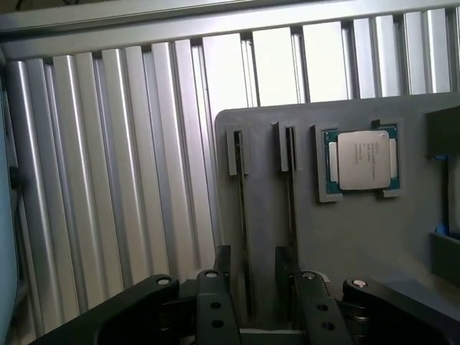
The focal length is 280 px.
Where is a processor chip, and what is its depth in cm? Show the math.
Position in the image: (363, 151)
Opposite edges: (363, 130), (365, 189)
Size in pixels = √((365 − 363)² + (189 − 130)²) = 59 px
Real size ≈ 4.2 cm
Depth = focal length × real size ÷ size in pixels = 280 × 4.2 ÷ 59 = 19.9 cm
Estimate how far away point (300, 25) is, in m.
0.22
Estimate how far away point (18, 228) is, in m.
0.23
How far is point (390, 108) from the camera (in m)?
0.22
